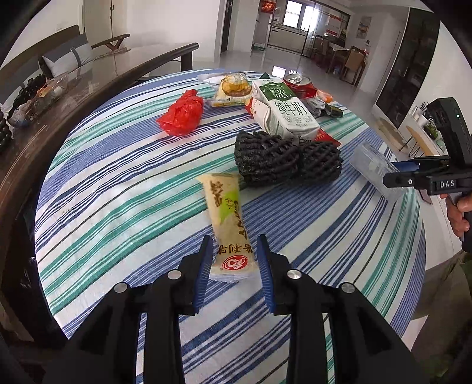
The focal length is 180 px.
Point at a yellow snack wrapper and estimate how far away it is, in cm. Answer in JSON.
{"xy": [235, 263], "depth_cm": 11.7}
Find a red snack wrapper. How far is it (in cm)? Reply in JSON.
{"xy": [182, 118], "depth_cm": 19.2}
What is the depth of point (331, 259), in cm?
14.2
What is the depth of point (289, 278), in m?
0.072
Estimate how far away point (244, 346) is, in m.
0.096
